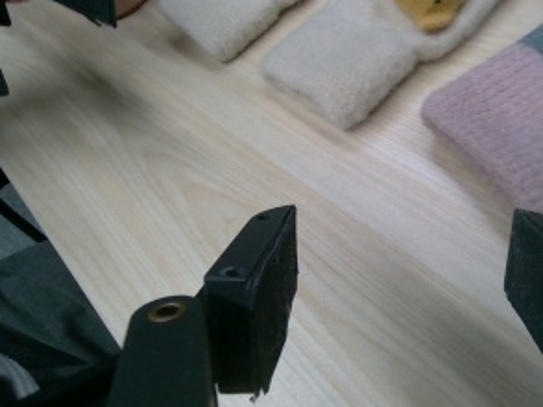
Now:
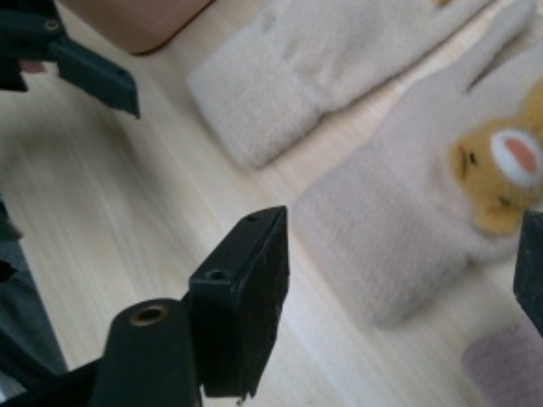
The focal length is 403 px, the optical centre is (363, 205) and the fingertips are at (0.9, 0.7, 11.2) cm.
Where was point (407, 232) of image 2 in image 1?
[361, 45]
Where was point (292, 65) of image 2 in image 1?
out of view
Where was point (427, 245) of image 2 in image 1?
[379, 48]
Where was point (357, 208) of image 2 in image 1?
[317, 44]
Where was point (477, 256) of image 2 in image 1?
[423, 53]
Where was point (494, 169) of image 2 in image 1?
out of view
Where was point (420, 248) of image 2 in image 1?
[373, 51]
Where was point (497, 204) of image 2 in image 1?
[431, 2]
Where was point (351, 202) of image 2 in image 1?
[312, 42]
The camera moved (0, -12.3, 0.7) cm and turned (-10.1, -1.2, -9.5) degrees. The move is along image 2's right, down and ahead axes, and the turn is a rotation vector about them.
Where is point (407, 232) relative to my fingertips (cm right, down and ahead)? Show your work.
Same point in image 1: (361, 45)
Lens distortion: small
With the camera's turn undone = (361, 45) rotated by (10.1, 1.2, 9.5) degrees = (405, -41)
Disparity in y = -41 - 232 = -273 px
Pixels from centre = -41 - 205 = -246 px
Depth = (focal length × move down - pixels from centre × move ahead) / disparity = (403 × (-12.3) - (-246) × 0.7) / (-273) = (-4956.9 - (-172.2)) / (-273) = -4784.7 / (-273) = 17.5 cm
Right of the camera = (x - centre x) × depth / focal length = (407 - 363) × 17.5 / 403 = 1.9 cm
Down from the camera = (y - centre y) × depth / focal length = (232 - 205) × 17.5 / 403 = 1.2 cm
From the fingertips = (right, down, depth) - fingertips = (1.9, 1.2, 17.5) - (0.9, 0.7, 11.2) = (1.0, 0.5, 6.3) cm
Between the fingers? no
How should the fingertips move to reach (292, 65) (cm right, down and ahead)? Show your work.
Same point in image 1: out of view, so can't triangulate
Estimated depth ≈ 21.8 cm
Right of the camera = (x - centre x) × depth / focal length = (292 - 363) × 21.8 / 403 = -3.8 cm
Down from the camera = (y - centre y) × depth / focal length = (65 - 205) × 21.8 / 403 = -7.6 cm
From the fingertips = (right, down, depth) - fingertips = (-3.8, -7.6, 21.8) - (0.9, 0.7, 11.2) = (-4.7, -8.3, 10.6) cm
Between the fingers? no
